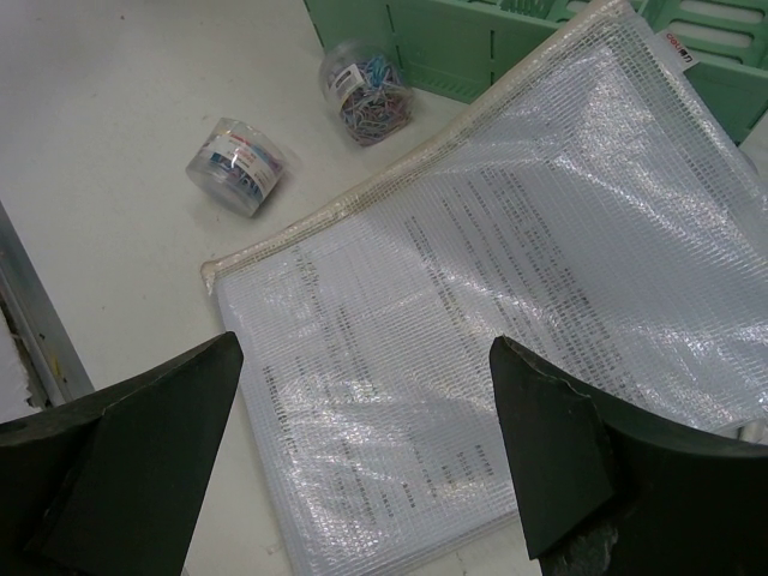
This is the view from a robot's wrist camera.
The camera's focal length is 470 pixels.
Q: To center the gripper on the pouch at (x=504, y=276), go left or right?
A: Right.
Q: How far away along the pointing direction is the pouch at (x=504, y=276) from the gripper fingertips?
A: The pouch at (x=504, y=276) is 113 millimeters ahead.
